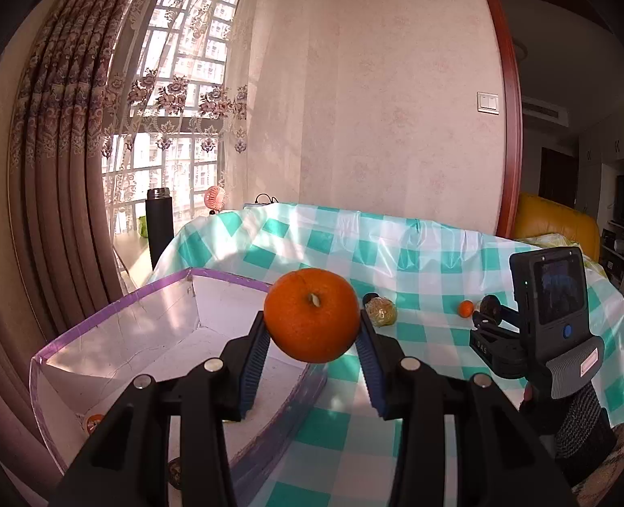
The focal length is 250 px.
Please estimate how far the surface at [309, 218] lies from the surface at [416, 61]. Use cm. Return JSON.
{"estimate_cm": 88.0}
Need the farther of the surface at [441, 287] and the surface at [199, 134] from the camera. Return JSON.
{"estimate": "surface at [199, 134]"}
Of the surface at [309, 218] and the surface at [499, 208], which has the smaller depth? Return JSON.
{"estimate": "surface at [309, 218]"}
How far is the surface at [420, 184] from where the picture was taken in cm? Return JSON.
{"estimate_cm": 92.9}
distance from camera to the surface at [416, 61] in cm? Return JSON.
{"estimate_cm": 76.7}
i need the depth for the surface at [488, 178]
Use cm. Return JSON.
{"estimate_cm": 74.1}
